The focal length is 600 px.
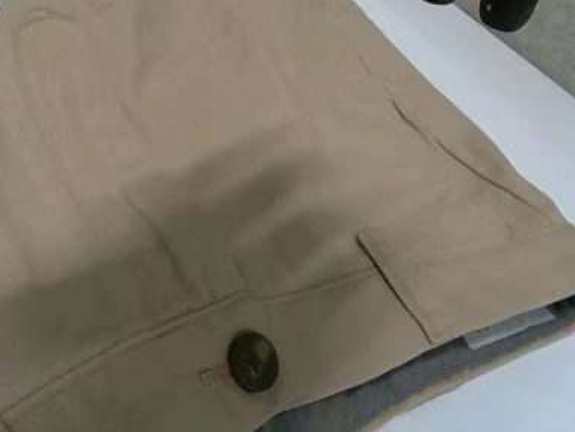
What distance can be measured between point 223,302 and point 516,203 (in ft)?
0.641

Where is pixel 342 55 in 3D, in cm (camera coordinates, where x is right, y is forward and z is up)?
(3.4, 36.7, 10.0)

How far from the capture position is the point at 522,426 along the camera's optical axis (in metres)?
0.255

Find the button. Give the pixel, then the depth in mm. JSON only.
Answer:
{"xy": [253, 358], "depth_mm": 189}

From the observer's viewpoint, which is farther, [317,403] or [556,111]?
[556,111]

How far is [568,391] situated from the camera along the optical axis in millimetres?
284

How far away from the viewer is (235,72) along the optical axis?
302 millimetres

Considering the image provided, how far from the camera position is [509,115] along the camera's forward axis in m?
0.513

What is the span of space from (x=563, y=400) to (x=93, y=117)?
0.782 feet

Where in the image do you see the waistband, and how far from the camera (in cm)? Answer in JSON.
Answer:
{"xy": [156, 349], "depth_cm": 17.4}

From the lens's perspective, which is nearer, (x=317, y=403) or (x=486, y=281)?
(x=317, y=403)

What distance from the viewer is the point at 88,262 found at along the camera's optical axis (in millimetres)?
184

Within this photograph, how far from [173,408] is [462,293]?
0.447 feet

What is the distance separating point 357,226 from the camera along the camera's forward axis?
0.264m

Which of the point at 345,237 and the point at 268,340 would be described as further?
the point at 345,237

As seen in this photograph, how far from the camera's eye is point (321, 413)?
20.5cm

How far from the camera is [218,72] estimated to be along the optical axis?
0.295 meters

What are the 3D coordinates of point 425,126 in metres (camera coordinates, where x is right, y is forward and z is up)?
(0.083, 0.362, 0.054)

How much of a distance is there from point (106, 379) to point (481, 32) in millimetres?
624
